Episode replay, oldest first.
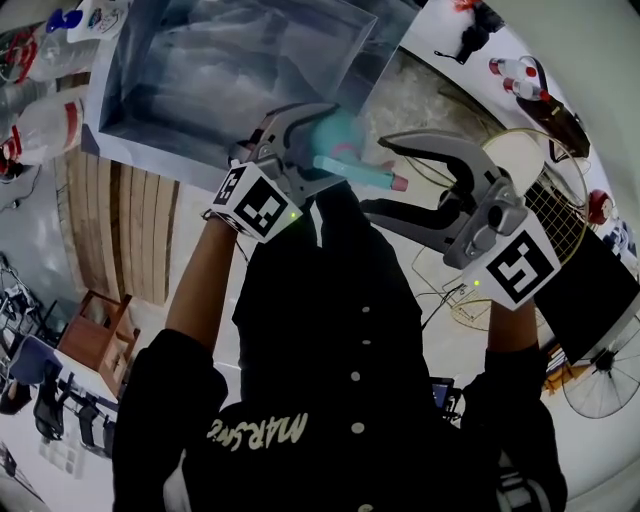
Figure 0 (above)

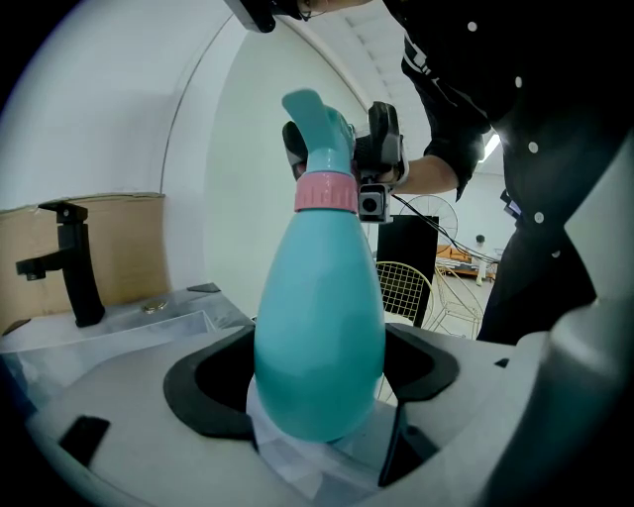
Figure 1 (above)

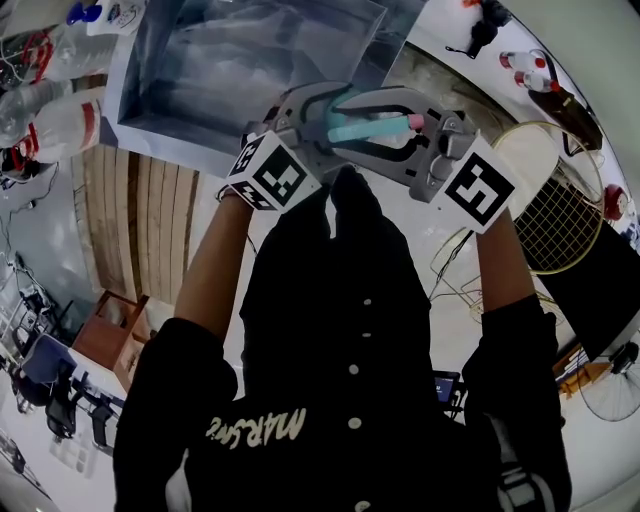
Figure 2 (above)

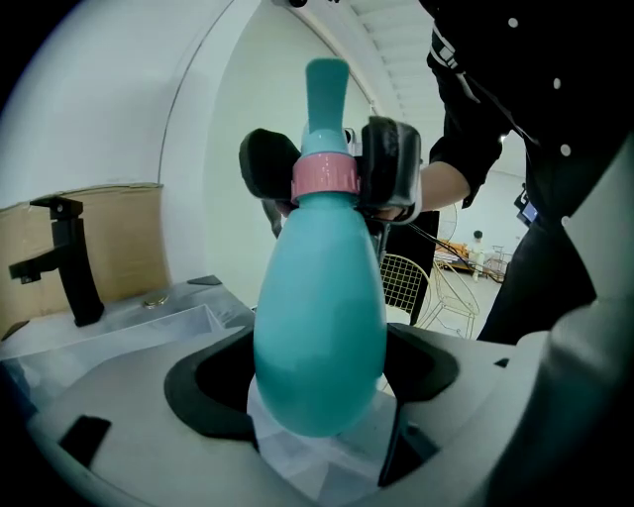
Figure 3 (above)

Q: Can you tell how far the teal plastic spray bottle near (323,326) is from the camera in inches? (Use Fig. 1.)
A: 2.5 inches
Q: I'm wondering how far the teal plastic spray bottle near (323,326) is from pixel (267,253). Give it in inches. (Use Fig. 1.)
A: 26.4 inches
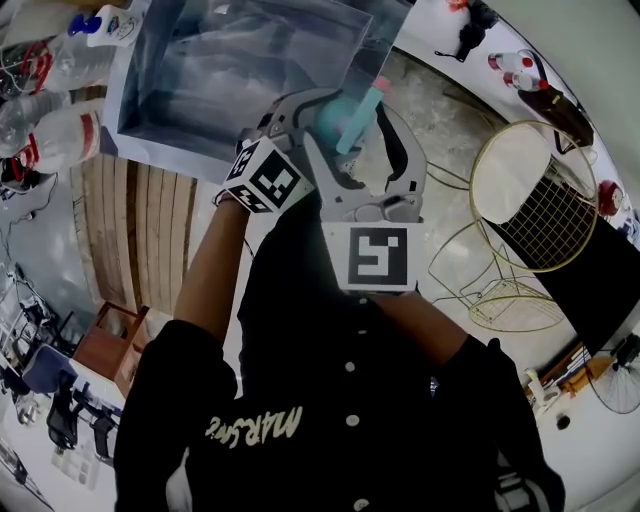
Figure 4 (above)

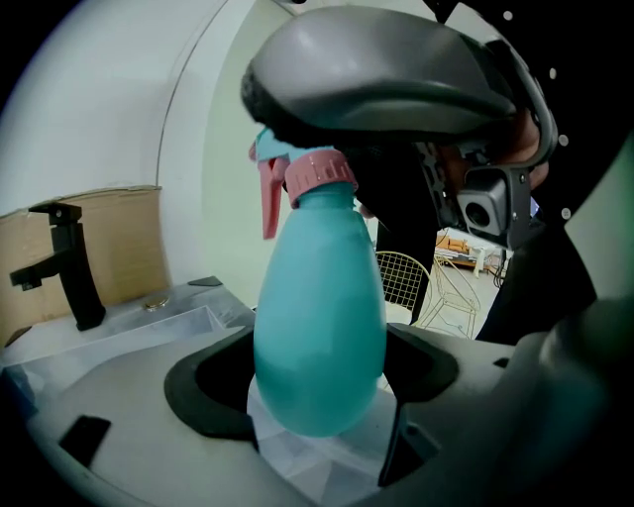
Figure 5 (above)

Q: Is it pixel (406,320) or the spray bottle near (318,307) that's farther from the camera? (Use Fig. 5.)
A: pixel (406,320)
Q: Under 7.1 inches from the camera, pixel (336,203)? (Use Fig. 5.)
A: yes
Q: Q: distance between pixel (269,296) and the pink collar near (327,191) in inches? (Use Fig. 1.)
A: 2.5 inches
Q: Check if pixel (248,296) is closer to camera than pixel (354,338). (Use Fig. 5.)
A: no
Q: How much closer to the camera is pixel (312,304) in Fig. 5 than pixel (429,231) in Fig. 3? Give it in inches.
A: 29.0 inches
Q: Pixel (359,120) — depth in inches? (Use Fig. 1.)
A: 50.9 inches
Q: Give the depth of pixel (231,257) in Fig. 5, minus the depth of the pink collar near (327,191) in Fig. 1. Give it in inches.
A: 18.5 inches
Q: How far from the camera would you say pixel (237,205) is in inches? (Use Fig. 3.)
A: 20.6 inches
